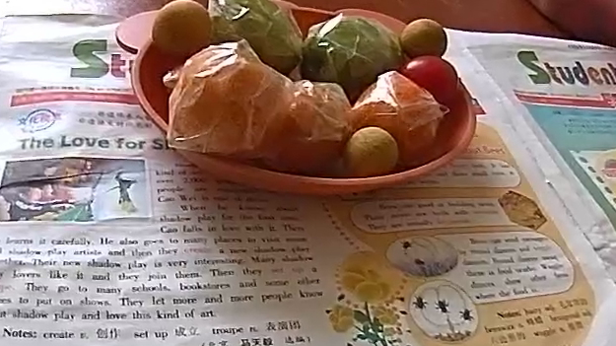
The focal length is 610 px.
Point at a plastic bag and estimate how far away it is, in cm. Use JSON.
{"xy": [398, 106], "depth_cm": 24.3}
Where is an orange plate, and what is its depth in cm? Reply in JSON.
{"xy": [458, 124], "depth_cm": 26.5}
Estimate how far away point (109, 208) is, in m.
0.229
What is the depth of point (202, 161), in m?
0.222
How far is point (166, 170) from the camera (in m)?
0.248
